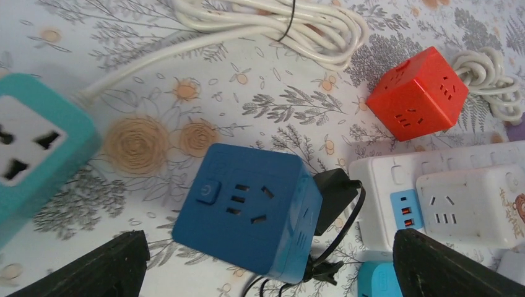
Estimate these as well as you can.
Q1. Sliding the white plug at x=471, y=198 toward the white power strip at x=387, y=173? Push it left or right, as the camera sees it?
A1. left

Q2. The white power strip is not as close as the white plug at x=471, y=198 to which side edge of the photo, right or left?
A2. right

